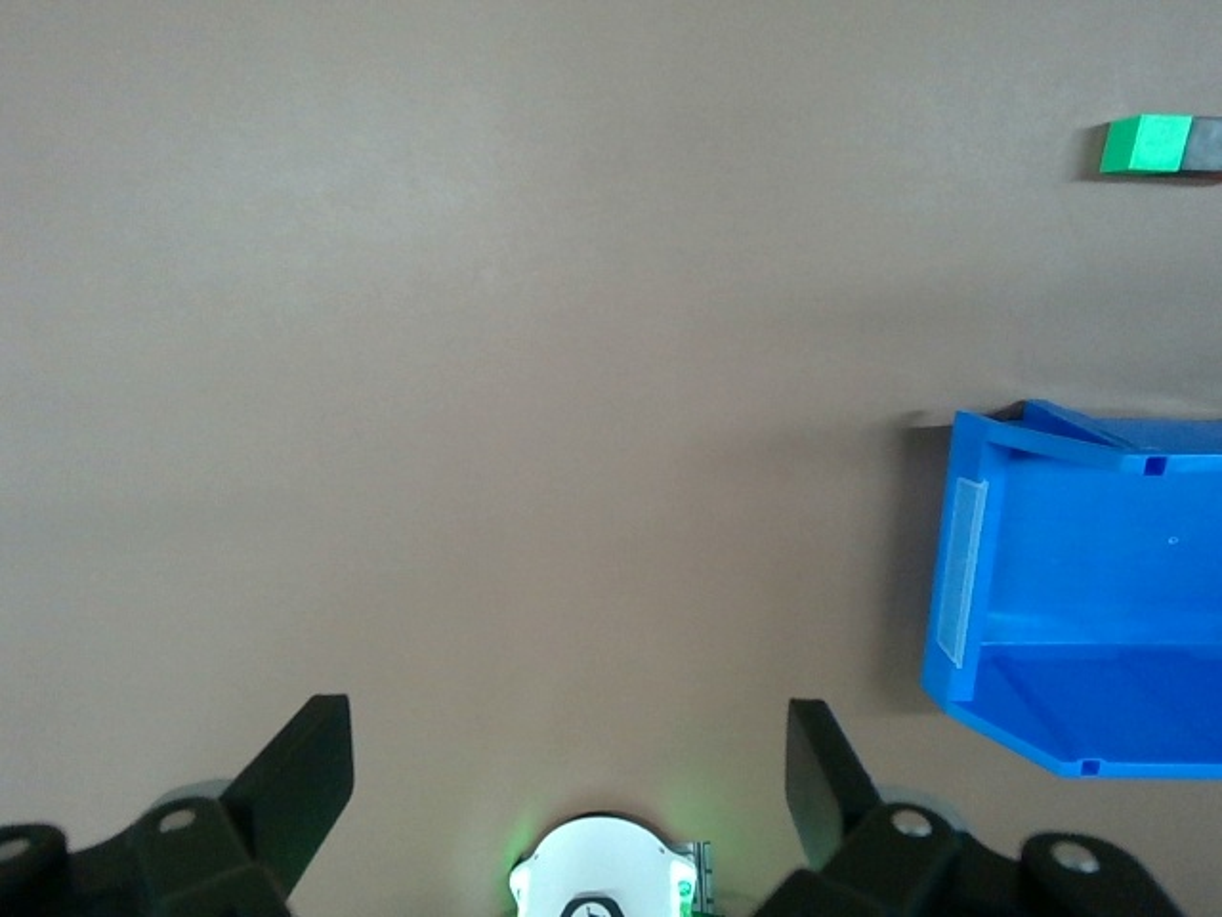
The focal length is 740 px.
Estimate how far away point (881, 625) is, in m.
0.64
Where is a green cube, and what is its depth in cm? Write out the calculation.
Position in the image: (1142, 144)
Edge pixels: (1146, 113), (1146, 172)
Size in pixels = 172 − 113 = 59 px
Real size ≈ 3.8 cm
Distance from the camera = focal length × real size ÷ size in pixels = 740 × 3.8 ÷ 59 = 47.7 cm
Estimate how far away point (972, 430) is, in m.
0.54
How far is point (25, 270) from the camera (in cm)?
58.0
